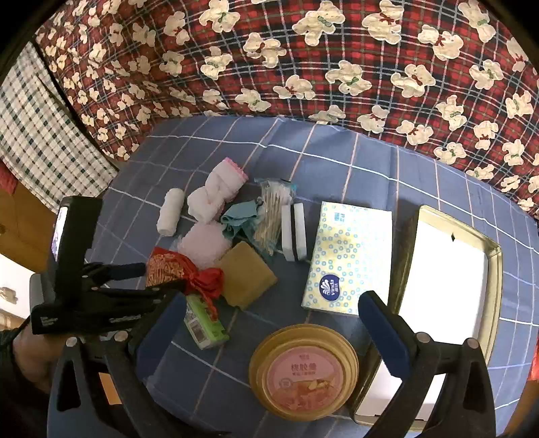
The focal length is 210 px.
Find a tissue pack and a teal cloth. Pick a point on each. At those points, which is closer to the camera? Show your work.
Tissue pack: at (350, 263), depth ≈ 20.8 cm
Teal cloth: at (240, 216), depth ≈ 25.9 cm
Depths: 20.8 < 25.9
Answer: tissue pack
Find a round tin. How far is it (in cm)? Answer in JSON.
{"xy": [304, 370], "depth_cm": 17.1}
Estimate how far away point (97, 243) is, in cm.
34.1
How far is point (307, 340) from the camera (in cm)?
18.5
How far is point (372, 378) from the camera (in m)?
0.153
